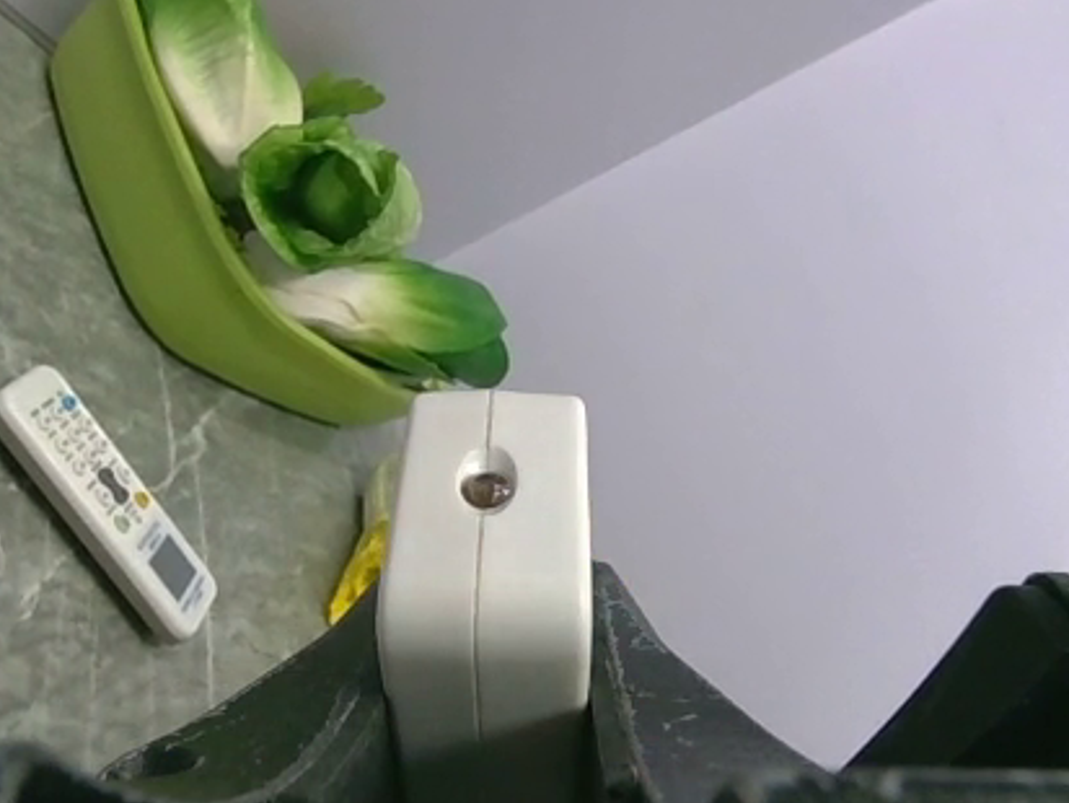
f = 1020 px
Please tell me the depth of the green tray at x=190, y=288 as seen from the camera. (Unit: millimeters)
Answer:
563 millimeters
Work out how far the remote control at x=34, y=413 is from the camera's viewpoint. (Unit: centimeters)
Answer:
41.5 centimeters
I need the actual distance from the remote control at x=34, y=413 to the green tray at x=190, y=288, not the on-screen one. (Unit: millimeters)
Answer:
167 millimeters
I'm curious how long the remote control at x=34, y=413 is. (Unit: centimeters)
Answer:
13.0 centimeters
